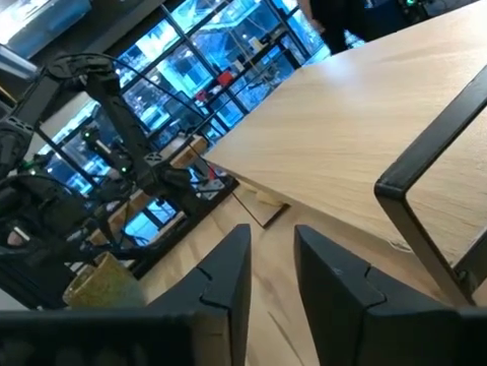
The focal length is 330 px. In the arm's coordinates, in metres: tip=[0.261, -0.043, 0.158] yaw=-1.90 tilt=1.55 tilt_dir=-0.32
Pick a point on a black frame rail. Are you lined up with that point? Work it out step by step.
Black frame rail: at (459, 280)
Spot straight below the gripper: (331, 295)
Error right in the picture ≈ 0.037 m
Error up in the picture ≈ -0.018 m (measured in the arm's xy plane; from this camera angle, the point appears above the landing spot)
Picture right, in the arm's axes = (cos(yaw), sin(yaw)) = (cos(-1.90), sin(-1.90)) = (-0.323, -0.946)
Picture up, in the arm's axes = (-sin(yaw), cos(yaw)) = (0.946, -0.323)
Move = error right · picture right + error up · picture up = 0.037 · (-0.323, -0.946) + (-0.018) · (0.946, -0.323) = (-0.029, -0.029) m
Target = tip + move = (0.261, -0.043) + (-0.029, -0.029) = (0.232, -0.072) m
Length of the move = √((-0.029)² + (-0.029)²) = 0.041 m
Lined up (within 0.02 m)? 0.041 ≥ 0.02, so no
